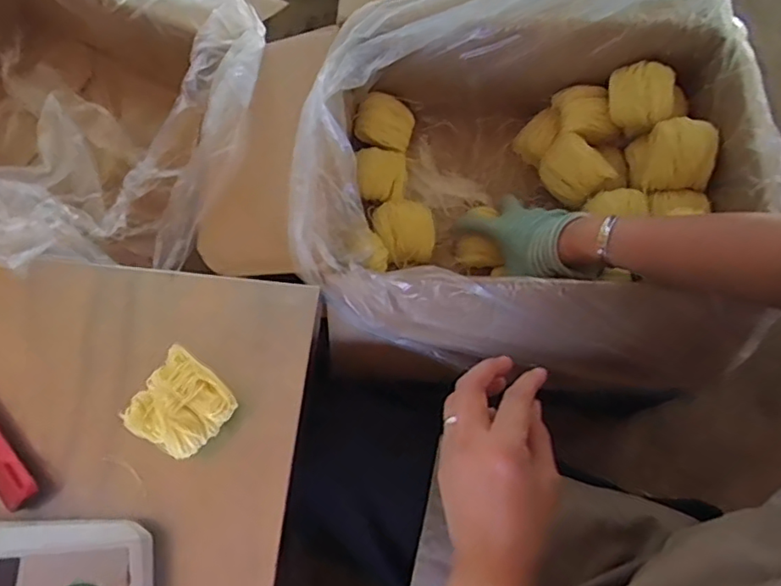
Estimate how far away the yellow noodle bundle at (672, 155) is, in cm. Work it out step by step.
Opposite edges: (624, 152), (718, 152)
Physical span ≈ 9.8 cm
Span in pixels = 718 − 624 = 94 px
Focal length ≈ 580 px
Distance = focal length × physical span / span in pixels = 580 × 9.8 / 94 = 60.5 cm
